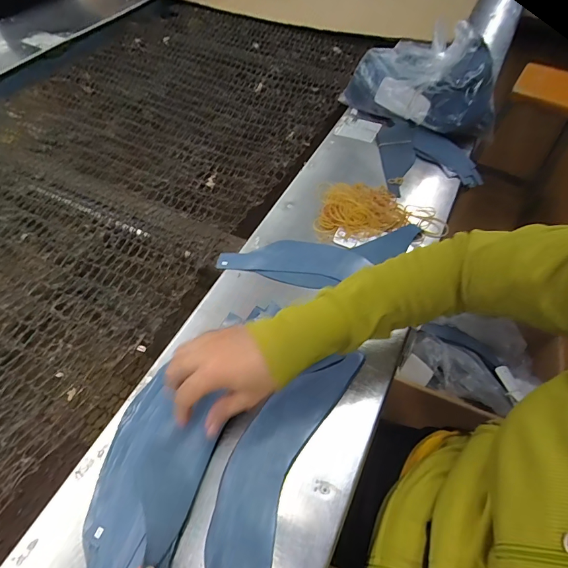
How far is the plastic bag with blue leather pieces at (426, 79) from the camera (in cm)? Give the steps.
Edges: (338, 99), (493, 99)
Real size ≈ 29.7 cm
Size in pixels = 493 - 338 = 155 px
Focal length ≈ 380 px
Depth = focal length · real size / size in pixels = 380 · 29.7 / 155 = 72.8 cm
